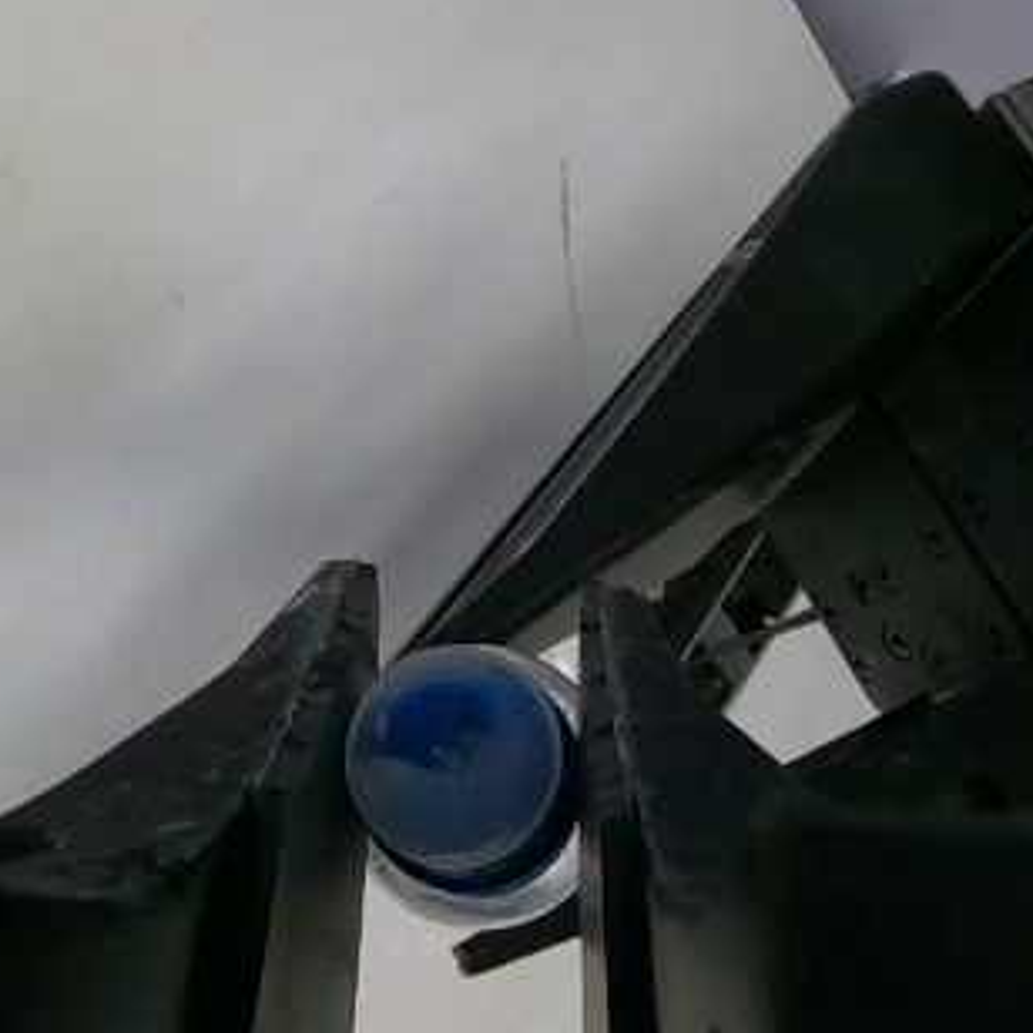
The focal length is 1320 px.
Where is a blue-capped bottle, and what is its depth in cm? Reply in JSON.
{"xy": [461, 739], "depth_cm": 11.9}
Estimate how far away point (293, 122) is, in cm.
46.0
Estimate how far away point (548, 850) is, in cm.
12.1
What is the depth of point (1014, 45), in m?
0.686
